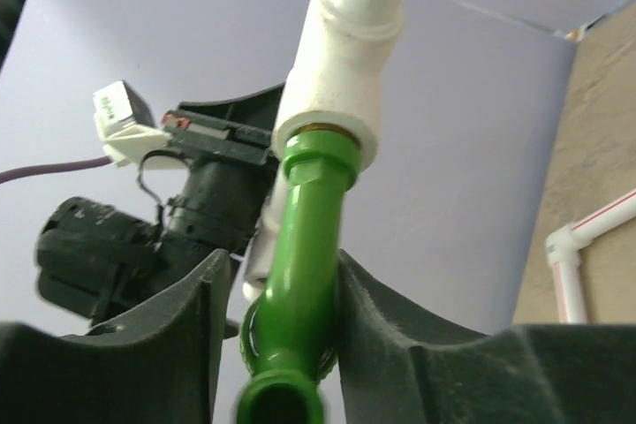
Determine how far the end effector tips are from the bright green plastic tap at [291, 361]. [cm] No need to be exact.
6
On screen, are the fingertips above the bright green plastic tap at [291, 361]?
yes
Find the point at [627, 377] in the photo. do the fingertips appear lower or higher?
higher
